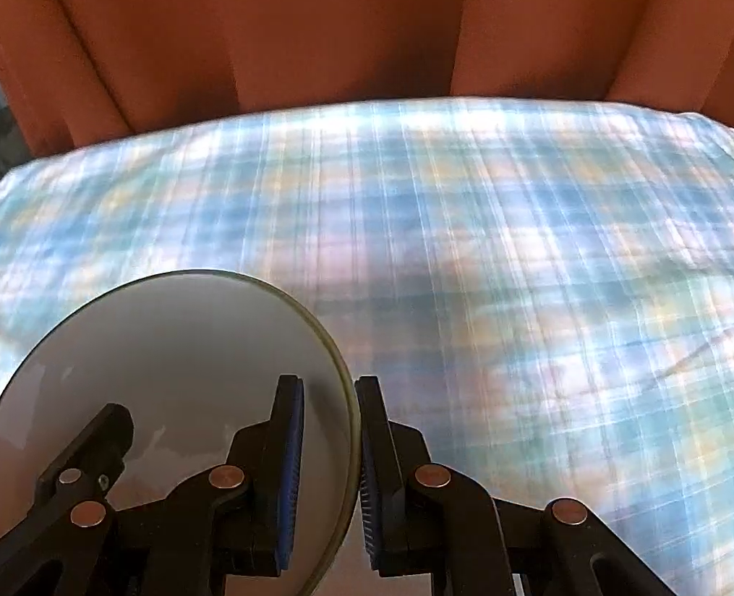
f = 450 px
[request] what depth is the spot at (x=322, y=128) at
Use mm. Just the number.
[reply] 479
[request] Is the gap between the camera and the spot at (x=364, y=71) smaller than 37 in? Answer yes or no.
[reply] yes
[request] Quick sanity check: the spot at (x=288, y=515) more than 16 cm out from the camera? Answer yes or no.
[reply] no
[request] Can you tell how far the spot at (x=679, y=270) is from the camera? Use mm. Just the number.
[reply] 348
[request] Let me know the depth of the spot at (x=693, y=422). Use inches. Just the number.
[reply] 10.7
